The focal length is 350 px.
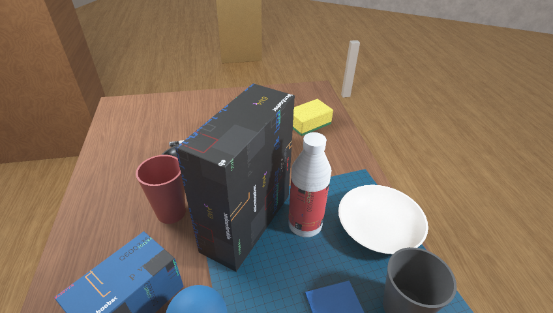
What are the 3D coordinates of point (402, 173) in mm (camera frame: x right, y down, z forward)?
(635, 87, 1754)

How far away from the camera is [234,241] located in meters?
0.459

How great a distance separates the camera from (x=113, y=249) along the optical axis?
532mm

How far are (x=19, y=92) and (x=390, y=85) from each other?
7.060 feet

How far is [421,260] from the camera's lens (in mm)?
449

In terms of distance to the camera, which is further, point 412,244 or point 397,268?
point 412,244

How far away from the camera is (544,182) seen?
5.653ft

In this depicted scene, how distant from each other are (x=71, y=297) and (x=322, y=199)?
0.336 meters

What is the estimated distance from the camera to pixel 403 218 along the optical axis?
576mm

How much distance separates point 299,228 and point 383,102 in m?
1.899

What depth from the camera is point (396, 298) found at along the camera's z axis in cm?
41.2

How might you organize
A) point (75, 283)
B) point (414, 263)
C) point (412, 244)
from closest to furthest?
point (75, 283) → point (414, 263) → point (412, 244)

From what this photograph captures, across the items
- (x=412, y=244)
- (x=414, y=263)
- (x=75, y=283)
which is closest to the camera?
(x=75, y=283)

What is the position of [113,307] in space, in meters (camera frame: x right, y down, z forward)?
(-0.184, 0.170, 0.391)

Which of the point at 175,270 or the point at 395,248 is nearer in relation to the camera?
the point at 175,270

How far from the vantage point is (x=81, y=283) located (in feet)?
1.354

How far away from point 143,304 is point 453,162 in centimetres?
178.1

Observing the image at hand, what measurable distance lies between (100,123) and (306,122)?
459 millimetres

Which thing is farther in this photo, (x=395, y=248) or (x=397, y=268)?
(x=395, y=248)

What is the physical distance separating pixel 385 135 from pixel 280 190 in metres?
1.568

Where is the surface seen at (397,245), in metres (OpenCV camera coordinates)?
(0.187, 0.138, 0.536)

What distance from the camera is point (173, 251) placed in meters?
0.532

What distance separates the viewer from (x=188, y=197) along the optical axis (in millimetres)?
443
